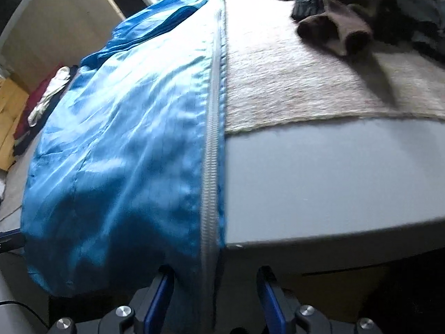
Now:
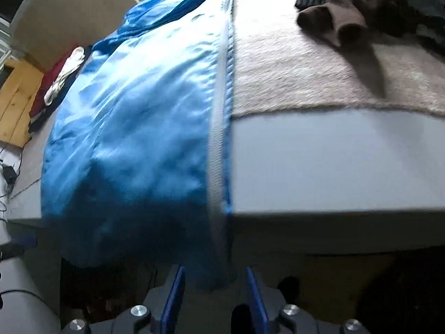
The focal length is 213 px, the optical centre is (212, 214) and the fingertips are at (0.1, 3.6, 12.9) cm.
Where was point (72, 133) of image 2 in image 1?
[59, 147]
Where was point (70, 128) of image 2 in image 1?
[57, 143]
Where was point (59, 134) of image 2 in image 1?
[46, 148]
